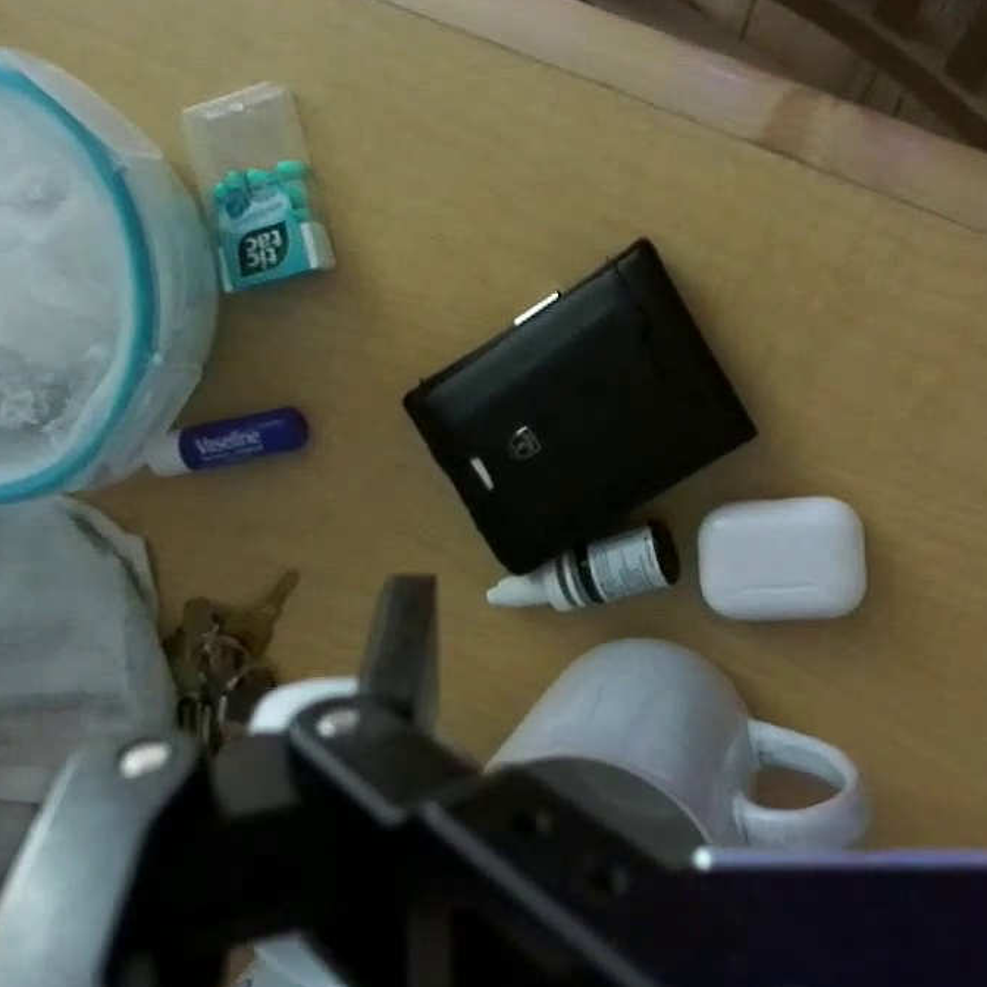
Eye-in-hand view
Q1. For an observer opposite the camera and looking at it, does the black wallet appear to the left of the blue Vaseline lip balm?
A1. yes

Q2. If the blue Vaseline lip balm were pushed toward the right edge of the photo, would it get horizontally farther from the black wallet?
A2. no

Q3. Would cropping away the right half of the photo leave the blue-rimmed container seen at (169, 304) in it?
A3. yes

